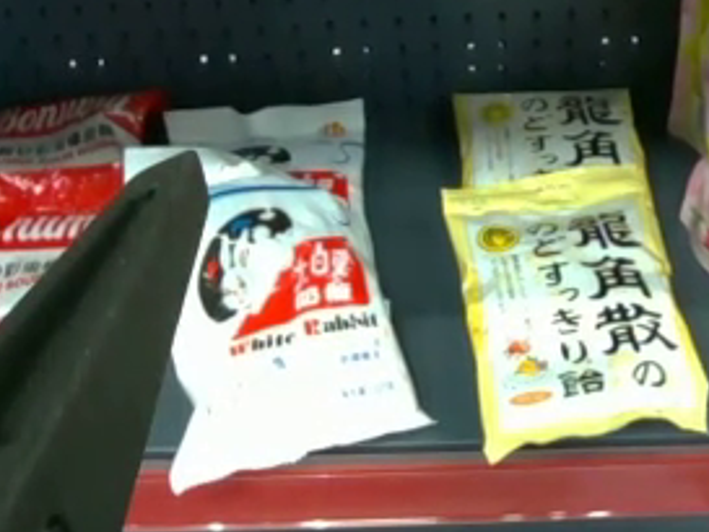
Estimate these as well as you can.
Q1. With the yellow bag at (585,304) as zero, what's the depth of point (435,169)? In cm, please. Answer in a sentence.
A1. It's 9.2 cm farther away.

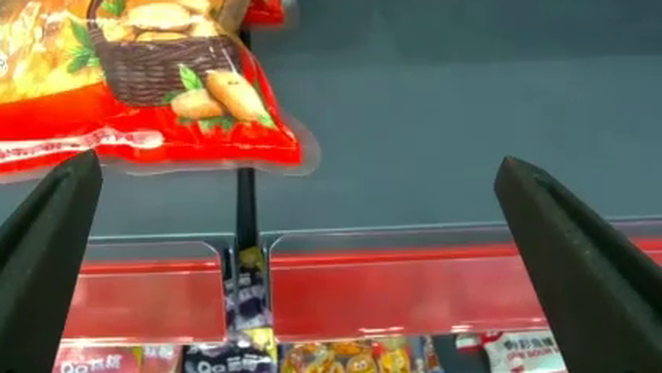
Q2. With the red price rail at (421,284) as zero, what's the depth of point (570,91)? In cm, please. Answer in a sentence.
A2. It's 6.6 cm farther away.

